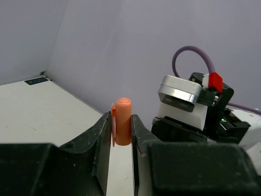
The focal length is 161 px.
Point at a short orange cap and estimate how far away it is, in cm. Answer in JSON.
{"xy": [122, 120], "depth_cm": 14.0}
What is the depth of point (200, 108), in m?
0.191
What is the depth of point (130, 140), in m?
0.148
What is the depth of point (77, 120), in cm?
62.4
